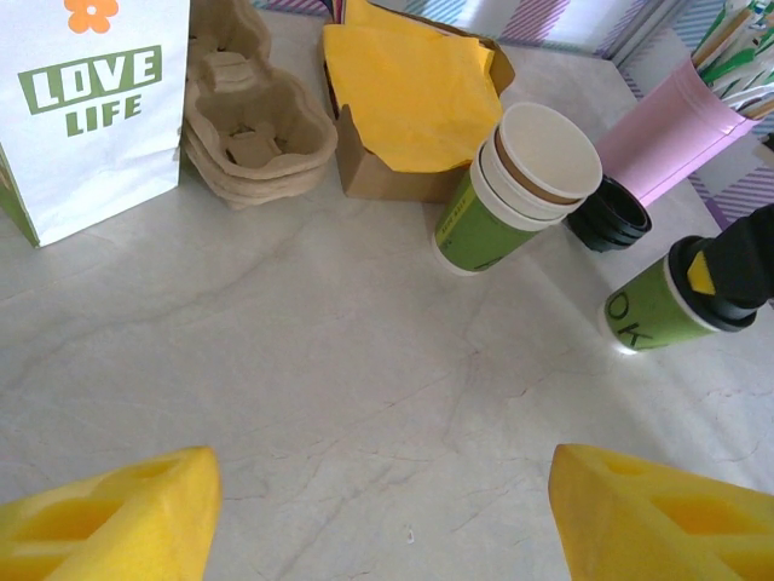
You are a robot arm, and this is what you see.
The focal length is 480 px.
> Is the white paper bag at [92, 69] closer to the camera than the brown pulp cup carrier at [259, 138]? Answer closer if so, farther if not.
closer
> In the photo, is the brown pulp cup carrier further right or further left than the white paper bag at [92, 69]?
right
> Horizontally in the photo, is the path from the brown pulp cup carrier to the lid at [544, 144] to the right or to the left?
right
